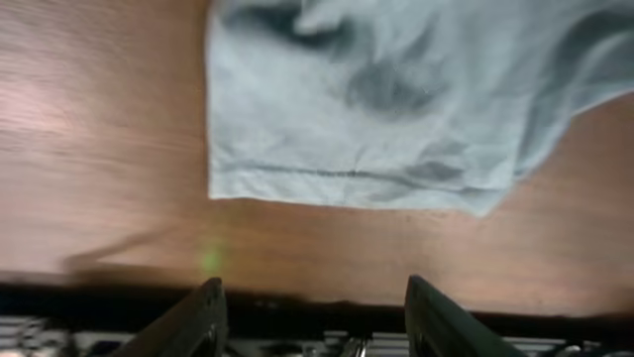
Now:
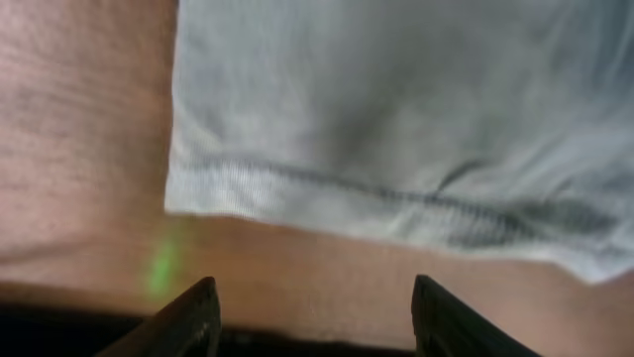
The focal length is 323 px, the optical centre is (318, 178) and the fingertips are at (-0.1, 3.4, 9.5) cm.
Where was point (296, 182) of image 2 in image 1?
[274, 173]
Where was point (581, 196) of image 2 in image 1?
[434, 159]
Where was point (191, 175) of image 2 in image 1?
[221, 175]
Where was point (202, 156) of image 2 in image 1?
[224, 165]
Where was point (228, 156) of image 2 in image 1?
[237, 164]
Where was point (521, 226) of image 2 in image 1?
[408, 182]
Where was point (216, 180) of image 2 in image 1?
[233, 178]
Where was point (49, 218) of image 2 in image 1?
[145, 216]
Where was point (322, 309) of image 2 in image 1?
[324, 272]
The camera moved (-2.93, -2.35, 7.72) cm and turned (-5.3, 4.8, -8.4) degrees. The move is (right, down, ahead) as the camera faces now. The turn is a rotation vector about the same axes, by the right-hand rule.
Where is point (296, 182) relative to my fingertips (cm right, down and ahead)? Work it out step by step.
In image 1: (274, 173)
Lens distortion: small
With the camera's turn undone = (274, 173) rotated by (5.3, -4.8, 8.4) degrees = (249, 134)
Parallax in y = 134 − 182 = -48 px
Pixels from centre = 134 − 178 = -44 px
Depth = (focal length × move down − pixels from centre × move ahead) / parallax = (323 × (-2.35) − (-44) × 7.72) / (-48) = (-759.05 − (-339.68)) / (-48) = -419.37 / (-48) = 8.7 cm
Right of the camera = (x − centre x) × depth / focal length = (296 − 318) × 8.7 / 323 = -0.6 cm
Down from the camera = (y − centre y) × depth / focal length = (182 − 178) × 8.7 / 323 = 0.1 cm
Offset = (right, down, depth) − fingertips = (-0.6, 0.1, 8.7) − (-0.1, 3.4, 9.5) = (-0.5, -3.3, -0.8) cm
If I closed now, would that point be between the fingertips? no
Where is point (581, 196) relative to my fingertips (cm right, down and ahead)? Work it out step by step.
In image 1: (434, 159)
Lens distortion: small
With the camera's turn undone = (434, 159) rotated by (5.3, -4.8, 8.4) degrees = (409, 145)
Parallax in x = 409 − 581 = -172 px
Pixels from centre = 409 − 318 = 91 px
Depth = (focal length × move right − pixels from centre × move ahead) / parallax = (323 × (-2.93) − 91 × 7.72) / (-172) = (-946.39 − 702.52) / (-172) = -1648.91 / (-172) = 9.6 cm
Right of the camera = (x − centre x) × depth / focal length = (581 − 318) × 9.6 / 323 = 7.8 cm
Down from the camera = (y − centre y) × depth / focal length = (196 − 178) × 9.6 / 323 = 0.5 cm
Offset = (right, down, depth) − fingertips = (7.8, 0.5, 9.6) − (-0.1, 3.4, 9.5) = (7.9, -2.9, 0.1) cm
If I closed now, would that point be between the fingertips? no
